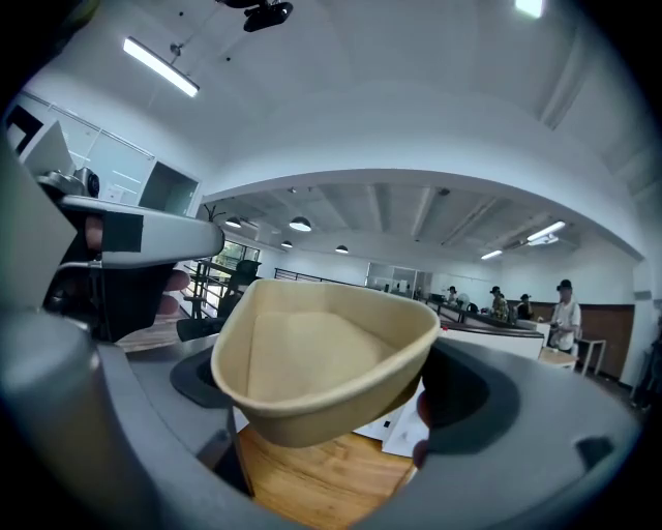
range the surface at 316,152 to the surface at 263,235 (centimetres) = 499
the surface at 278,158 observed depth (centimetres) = 175
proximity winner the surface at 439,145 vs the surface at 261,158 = surface at 439,145
